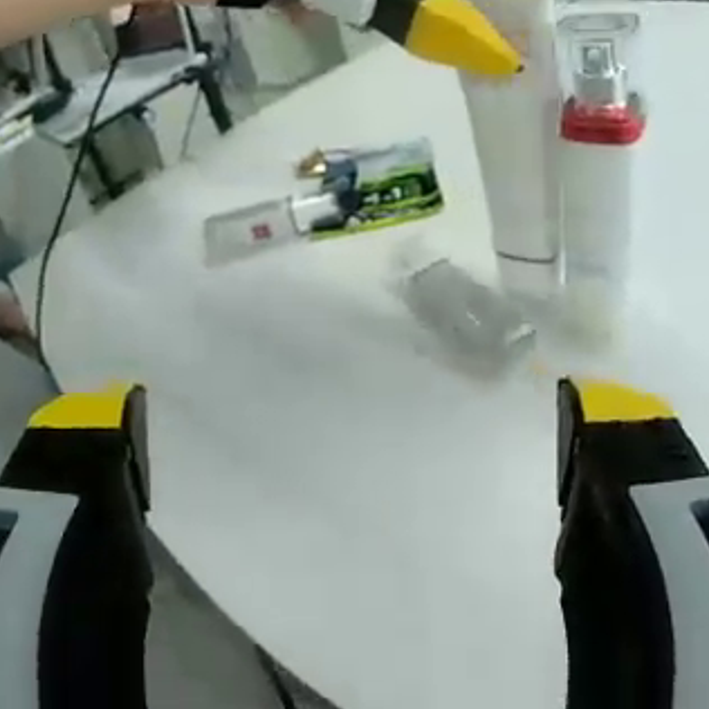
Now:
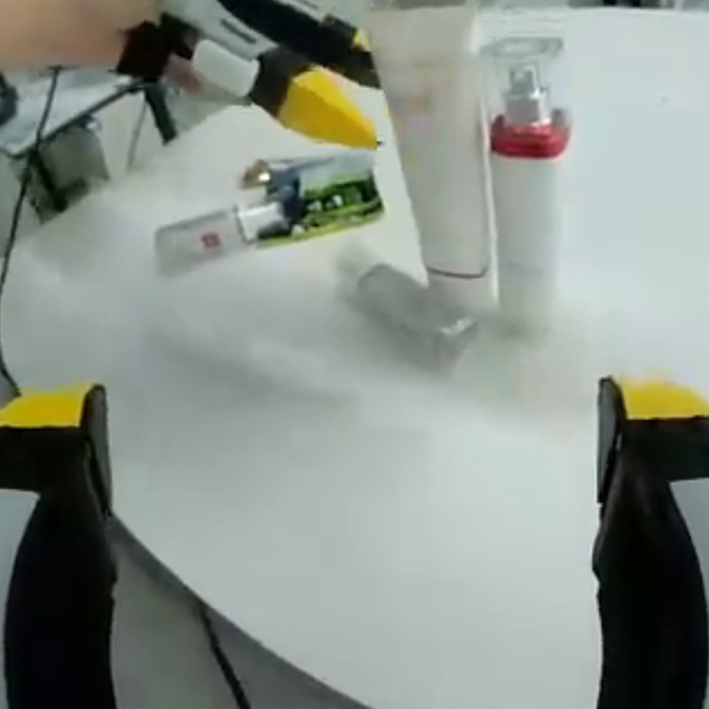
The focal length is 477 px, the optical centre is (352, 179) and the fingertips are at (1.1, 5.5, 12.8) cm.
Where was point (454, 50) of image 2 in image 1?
[532, 19]
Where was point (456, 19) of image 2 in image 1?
out of view
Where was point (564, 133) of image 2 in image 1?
[640, 118]
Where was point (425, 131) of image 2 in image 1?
[499, 108]
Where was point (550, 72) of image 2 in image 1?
[626, 51]
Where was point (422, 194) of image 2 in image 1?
[496, 175]
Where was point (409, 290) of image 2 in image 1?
[467, 290]
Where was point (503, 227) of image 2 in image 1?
[572, 220]
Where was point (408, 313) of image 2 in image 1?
[463, 316]
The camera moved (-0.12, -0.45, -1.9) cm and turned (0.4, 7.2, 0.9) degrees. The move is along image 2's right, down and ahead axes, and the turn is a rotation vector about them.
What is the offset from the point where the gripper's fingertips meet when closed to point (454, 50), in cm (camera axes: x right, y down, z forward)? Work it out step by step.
In image 1: (532, 19)
Lens distortion: too large to triangulate
Depth by eye: about 21.8 cm
Right of the camera: about 4.9 cm
Down from the camera: about -6.2 cm
From the fingertips = (right, down, depth) - fingertips = (4.9, -6.2, 21.8) - (1.1, 5.5, 12.8) = (3.8, -11.7, 9.0) cm
Between the fingers? no
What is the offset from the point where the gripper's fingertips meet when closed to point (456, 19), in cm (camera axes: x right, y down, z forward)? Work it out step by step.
In image 1: out of view, so can't triangulate
Depth by eye: about 21.2 cm
Right of the camera: about 4.9 cm
Down from the camera: about -7.6 cm
From the fingertips = (right, down, depth) - fingertips = (4.9, -7.6, 21.2) - (1.1, 5.5, 12.8) = (3.8, -13.1, 8.4) cm
Between the fingers? no
